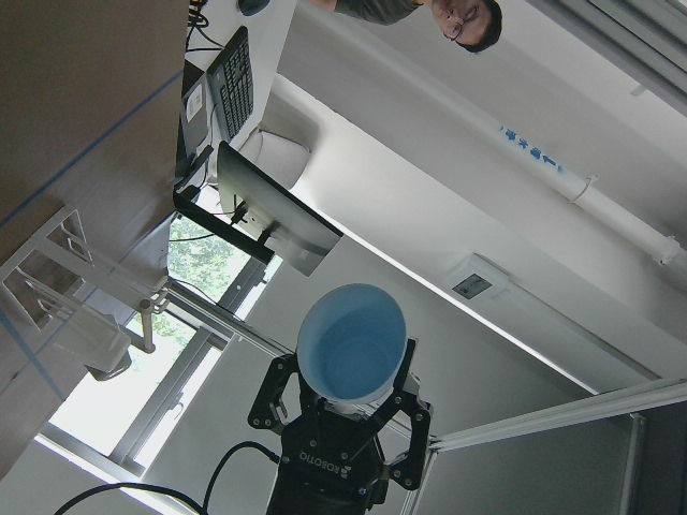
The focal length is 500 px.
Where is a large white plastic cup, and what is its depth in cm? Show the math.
Pixel: (351, 337)
Opposite edges: (351, 284), (351, 402)
Apparent size = 402 − 284 = 118 px
Physical size ≈ 8.5 cm
Distance from the camera = focal length × physical size / apparent size = 500 × 8.5 / 118 = 36.0 cm
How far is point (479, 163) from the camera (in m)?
2.468
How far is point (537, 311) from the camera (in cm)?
272.8
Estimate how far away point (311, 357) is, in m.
0.368
